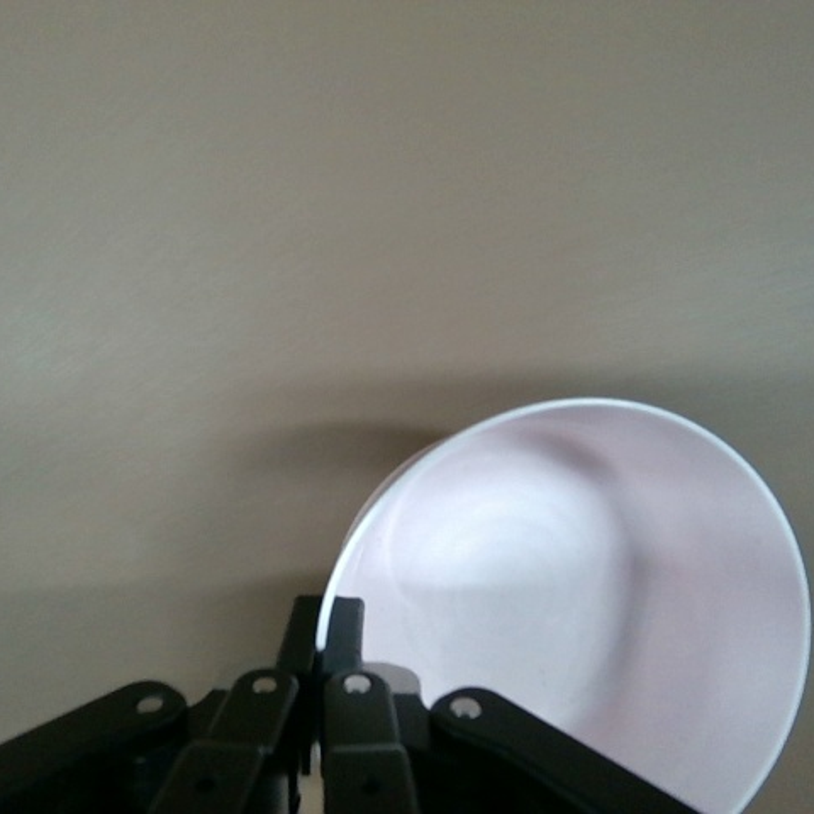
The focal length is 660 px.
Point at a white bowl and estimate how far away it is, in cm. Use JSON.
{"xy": [579, 558], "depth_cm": 19.0}
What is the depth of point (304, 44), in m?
0.200
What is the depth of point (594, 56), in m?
0.206
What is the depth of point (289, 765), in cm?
11.2
